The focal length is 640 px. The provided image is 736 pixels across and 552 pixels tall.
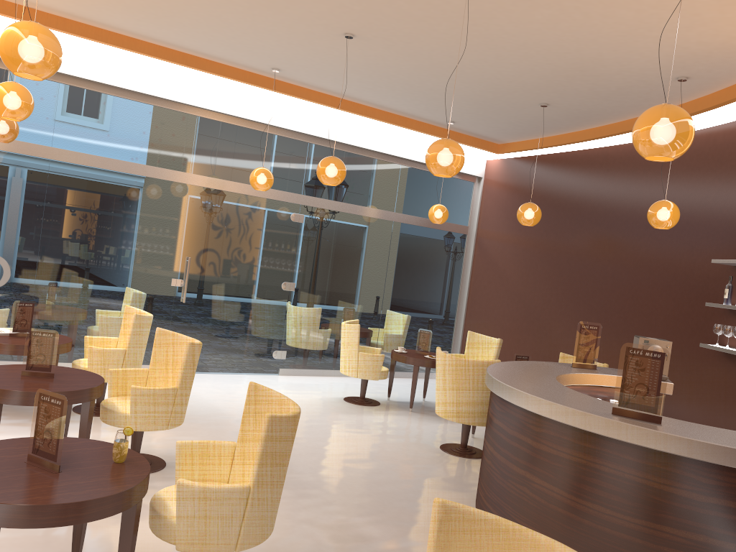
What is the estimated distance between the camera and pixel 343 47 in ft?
22.1

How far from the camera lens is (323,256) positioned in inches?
374

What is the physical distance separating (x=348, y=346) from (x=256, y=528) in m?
4.96

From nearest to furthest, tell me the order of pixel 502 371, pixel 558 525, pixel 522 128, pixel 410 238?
pixel 558 525 < pixel 502 371 < pixel 522 128 < pixel 410 238

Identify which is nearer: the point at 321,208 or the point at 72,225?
the point at 72,225

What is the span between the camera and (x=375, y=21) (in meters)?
5.89

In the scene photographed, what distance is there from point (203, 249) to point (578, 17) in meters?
5.42

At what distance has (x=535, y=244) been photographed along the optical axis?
9735 millimetres

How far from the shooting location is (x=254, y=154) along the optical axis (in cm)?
878

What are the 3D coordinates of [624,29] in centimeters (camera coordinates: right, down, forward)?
(216, -207, 536)

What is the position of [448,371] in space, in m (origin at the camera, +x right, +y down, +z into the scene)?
(0.79, 0.94, 6.25)

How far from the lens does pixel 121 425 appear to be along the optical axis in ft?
15.2

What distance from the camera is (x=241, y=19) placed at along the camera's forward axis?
6.29m

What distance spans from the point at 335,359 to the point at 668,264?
482 cm

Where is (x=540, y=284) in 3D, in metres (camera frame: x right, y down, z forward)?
(2.59, 0.13, 9.55)

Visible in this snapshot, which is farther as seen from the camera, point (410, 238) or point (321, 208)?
point (410, 238)

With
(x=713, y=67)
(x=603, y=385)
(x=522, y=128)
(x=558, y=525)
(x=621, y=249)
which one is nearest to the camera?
(x=558, y=525)

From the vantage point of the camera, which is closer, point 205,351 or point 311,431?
point 311,431

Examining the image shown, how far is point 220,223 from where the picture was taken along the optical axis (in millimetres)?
8611

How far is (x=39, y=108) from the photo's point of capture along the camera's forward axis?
7.36m

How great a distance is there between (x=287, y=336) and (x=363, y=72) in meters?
3.90

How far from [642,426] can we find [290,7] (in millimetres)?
4622

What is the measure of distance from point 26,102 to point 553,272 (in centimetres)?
710
